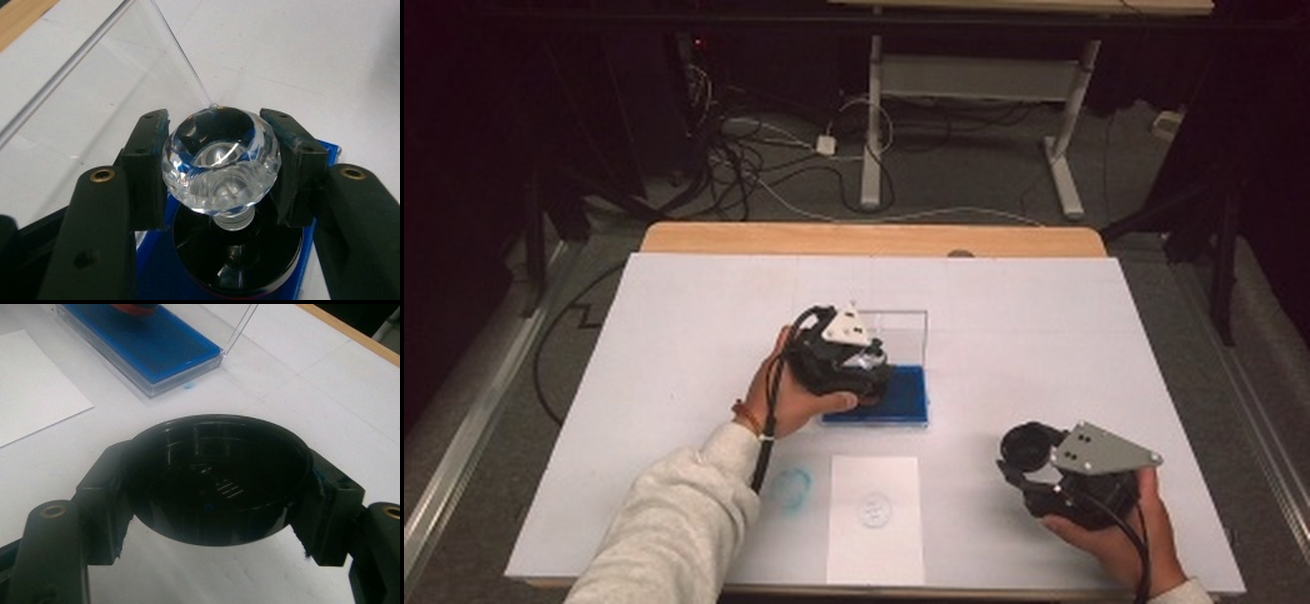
> Tell me the distance between the round black cap at 218,473 and the sheet at 14,410. (Unit: meters)
Approx. 0.147 m
> Measure pixel 113,408 to pixel 341,493, straight line. (Unit: meters)
Approx. 0.163 m
> For this image, is the round black cap at 218,473 less than 0.05 m away from the camera?
Nope
> What's the depth of pixel 115,525 in this frame in meters?
Approx. 0.075 m
> Depth to the sheet at 14,410, please. (Unit: meters)
Approx. 0.171 m
> Camera-to-pixel 179,490 range in meters?
Approx. 0.103 m
> Find the distance between pixel 113,408 and the camera. (Unit: meters)
Approx. 0.194 m
> Depth to pixel 152,558, please. (Unit: meters)
Approx. 0.140 m
